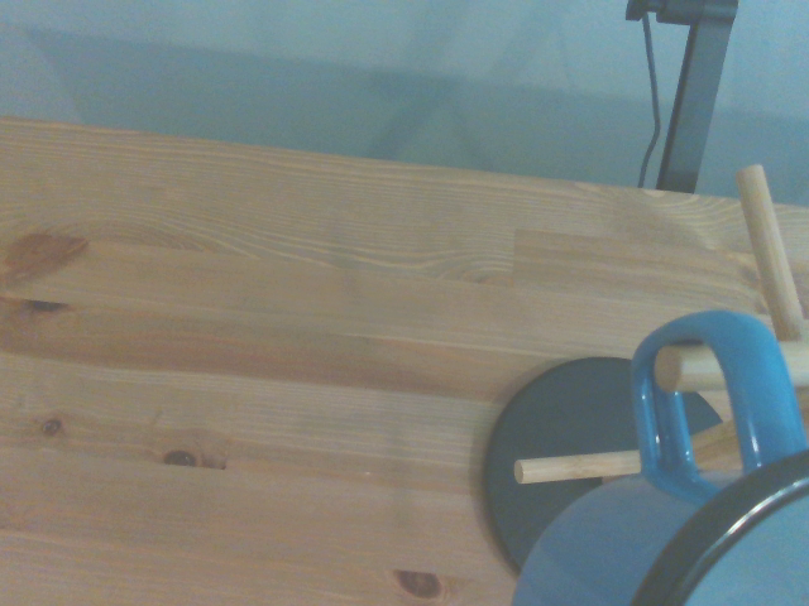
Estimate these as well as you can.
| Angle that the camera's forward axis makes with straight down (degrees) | 21 |
